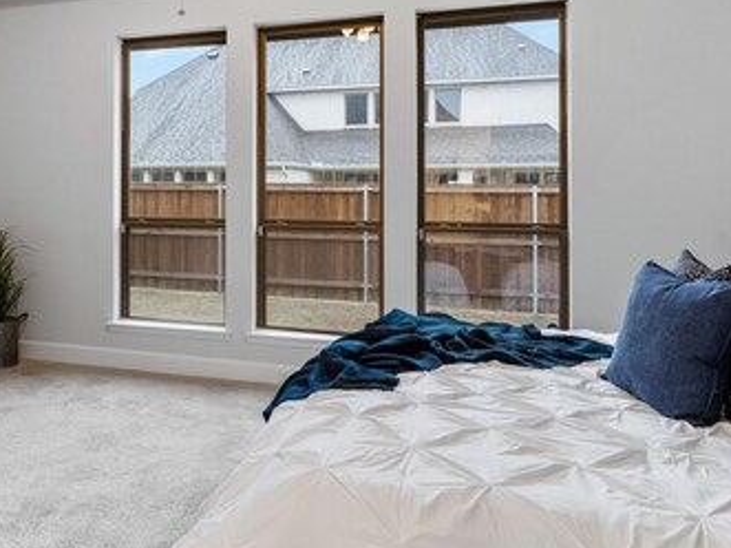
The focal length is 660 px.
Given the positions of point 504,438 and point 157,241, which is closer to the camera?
point 504,438

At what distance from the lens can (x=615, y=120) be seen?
384 cm

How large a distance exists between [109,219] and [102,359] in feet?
3.18

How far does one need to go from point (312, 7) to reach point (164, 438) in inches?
105

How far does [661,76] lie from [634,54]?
7.0 inches

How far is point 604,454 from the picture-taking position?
1.62 meters

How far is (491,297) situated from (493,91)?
1.22 m

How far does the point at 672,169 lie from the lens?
383 centimetres

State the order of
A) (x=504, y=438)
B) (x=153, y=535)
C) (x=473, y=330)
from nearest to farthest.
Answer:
(x=504, y=438) → (x=153, y=535) → (x=473, y=330)

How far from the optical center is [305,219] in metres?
4.28

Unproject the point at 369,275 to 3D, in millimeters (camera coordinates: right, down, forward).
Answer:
(0, -4, 4265)

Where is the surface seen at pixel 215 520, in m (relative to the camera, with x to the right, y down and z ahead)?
(-0.31, 0.50, 1.35)

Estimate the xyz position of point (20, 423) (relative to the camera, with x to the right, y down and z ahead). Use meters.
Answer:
(-1.78, 0.78, 3.21)

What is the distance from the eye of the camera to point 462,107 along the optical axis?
4.05 metres

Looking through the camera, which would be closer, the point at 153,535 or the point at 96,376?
the point at 153,535

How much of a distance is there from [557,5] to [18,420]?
3754mm

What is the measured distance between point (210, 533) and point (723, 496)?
985 mm

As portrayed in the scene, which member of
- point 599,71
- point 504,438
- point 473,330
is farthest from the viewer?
point 599,71

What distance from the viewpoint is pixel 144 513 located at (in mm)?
2419

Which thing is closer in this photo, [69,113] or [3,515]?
[3,515]

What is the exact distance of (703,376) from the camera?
6.36 ft

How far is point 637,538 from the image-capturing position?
1284 mm

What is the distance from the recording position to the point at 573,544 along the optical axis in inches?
50.2
